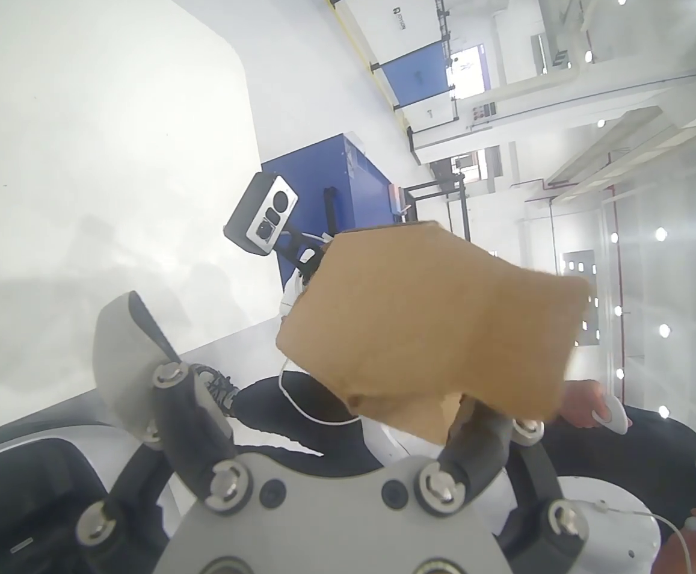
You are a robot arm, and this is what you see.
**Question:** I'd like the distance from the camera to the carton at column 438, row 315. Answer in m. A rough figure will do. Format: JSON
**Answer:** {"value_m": 0.1}

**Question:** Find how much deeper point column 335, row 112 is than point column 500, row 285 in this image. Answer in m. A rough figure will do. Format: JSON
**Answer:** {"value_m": 2.8}

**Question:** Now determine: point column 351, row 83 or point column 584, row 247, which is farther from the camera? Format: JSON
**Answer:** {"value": "point column 584, row 247"}

